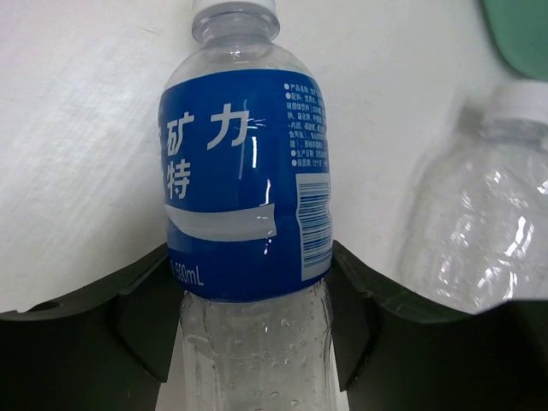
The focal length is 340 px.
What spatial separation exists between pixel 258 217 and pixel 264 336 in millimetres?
41

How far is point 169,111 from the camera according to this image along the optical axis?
0.104 m

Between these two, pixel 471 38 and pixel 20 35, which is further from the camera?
pixel 471 38

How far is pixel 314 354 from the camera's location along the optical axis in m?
0.118

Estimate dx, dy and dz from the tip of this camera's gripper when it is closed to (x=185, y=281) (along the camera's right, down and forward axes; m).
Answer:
(-0.021, 0.006, -0.042)

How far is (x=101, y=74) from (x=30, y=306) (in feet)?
0.326

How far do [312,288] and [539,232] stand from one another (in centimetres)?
21.6

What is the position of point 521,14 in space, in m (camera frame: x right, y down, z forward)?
(0.137, -0.105, 0.180)

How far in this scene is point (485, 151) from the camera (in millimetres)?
210

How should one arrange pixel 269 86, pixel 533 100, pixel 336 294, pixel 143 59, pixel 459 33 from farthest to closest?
pixel 459 33, pixel 533 100, pixel 143 59, pixel 336 294, pixel 269 86

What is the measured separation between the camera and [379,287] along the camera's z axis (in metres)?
0.090

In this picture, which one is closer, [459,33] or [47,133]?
[47,133]

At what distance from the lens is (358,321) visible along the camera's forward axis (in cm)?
8.9

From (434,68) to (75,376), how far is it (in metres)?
0.216

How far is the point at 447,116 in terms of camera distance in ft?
0.649

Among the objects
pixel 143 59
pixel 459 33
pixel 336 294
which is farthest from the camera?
pixel 459 33

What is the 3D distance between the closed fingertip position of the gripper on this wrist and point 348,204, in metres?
0.061

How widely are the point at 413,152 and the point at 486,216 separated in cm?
7.3

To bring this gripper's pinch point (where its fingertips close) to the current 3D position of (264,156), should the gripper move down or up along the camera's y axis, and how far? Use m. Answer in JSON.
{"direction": "up", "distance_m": 0.032}

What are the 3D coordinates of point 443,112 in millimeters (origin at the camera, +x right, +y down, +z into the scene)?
(104, -57, 196)

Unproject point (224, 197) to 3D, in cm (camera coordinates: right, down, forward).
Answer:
(-1.2, -0.3, 9.7)

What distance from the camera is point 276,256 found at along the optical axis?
99 millimetres

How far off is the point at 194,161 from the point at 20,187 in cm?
8.3

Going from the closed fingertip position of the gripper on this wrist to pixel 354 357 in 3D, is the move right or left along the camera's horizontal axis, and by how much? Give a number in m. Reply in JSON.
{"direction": "right", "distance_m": 0.030}

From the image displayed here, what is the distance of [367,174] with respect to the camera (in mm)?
183

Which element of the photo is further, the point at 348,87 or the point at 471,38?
the point at 471,38

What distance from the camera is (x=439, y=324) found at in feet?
0.152
